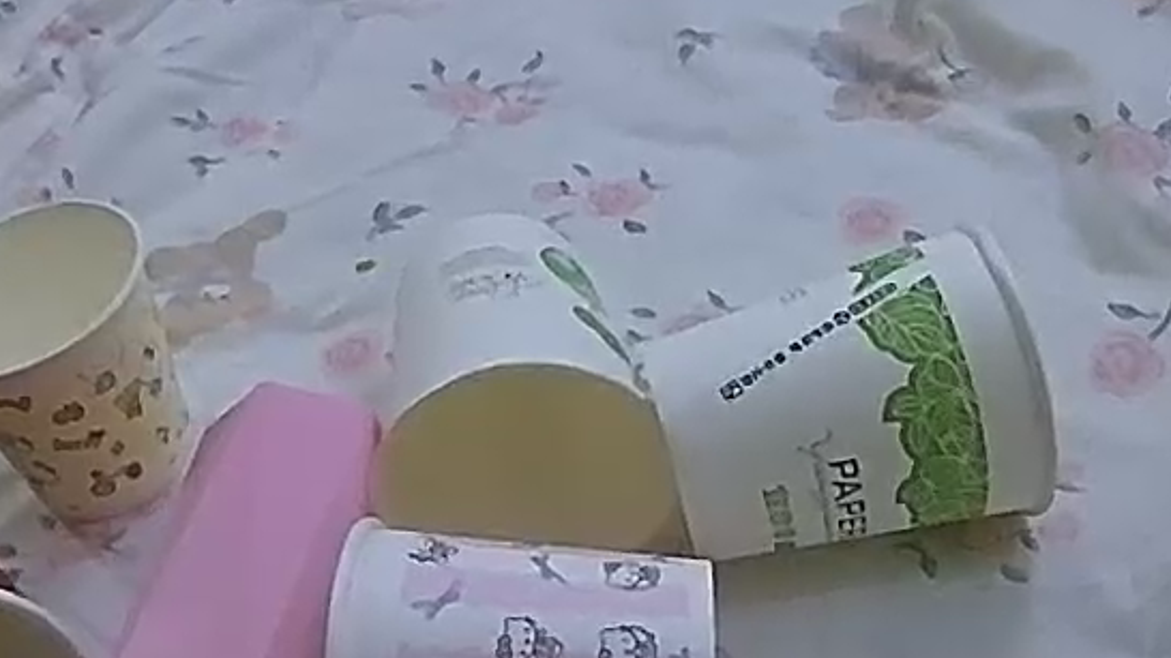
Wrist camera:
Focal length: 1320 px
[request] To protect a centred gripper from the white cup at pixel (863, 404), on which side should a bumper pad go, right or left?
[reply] right
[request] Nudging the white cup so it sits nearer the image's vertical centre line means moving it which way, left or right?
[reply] left
